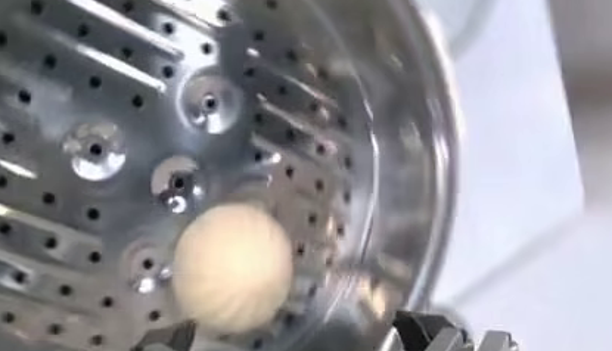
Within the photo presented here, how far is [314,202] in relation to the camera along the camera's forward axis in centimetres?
33.0

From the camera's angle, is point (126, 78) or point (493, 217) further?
point (493, 217)

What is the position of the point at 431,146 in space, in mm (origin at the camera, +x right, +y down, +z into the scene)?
(75, -17, 300)

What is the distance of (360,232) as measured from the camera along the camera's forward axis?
1.113ft

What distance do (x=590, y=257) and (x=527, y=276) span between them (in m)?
0.079

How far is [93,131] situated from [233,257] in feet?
0.345

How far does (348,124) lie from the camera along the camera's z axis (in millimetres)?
338

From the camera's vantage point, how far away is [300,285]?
1.058 feet

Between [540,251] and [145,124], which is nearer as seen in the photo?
[145,124]

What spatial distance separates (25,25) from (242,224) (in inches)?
6.02

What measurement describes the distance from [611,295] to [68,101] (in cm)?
55.9

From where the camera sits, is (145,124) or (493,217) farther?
(493,217)

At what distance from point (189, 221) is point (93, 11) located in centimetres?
12.8

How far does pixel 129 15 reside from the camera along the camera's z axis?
0.272 metres

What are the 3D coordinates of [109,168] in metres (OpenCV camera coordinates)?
(-0.111, -0.004, 0.268)

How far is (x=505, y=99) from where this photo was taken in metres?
0.626

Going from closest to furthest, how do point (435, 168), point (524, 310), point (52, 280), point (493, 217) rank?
point (52, 280) → point (435, 168) → point (524, 310) → point (493, 217)

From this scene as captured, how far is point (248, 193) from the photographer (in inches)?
12.12

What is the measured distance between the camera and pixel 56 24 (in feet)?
0.832

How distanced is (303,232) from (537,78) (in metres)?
0.474

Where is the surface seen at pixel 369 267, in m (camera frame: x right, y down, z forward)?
(0.041, 0.061, 0.322)

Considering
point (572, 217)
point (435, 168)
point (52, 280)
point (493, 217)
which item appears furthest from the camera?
point (572, 217)

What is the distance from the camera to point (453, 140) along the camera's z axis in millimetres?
302
